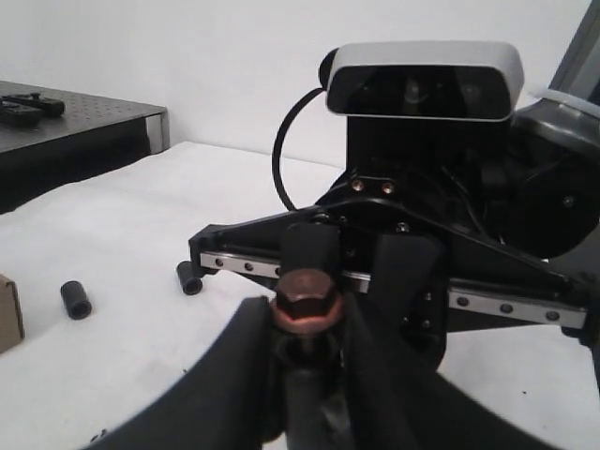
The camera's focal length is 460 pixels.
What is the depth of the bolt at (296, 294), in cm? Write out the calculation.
Physical size ~ 1.5 cm
Edge pixels: (275, 297), (335, 289)
Size in pixels = sqrt((335 - 275)**2 + (297 - 289)**2) = 61 px
Depth = focal length * physical size / size in pixels = 460 * 1.5 / 61 = 11.3 cm
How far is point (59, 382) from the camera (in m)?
0.31
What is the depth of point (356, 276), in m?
0.18
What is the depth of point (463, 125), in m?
0.18
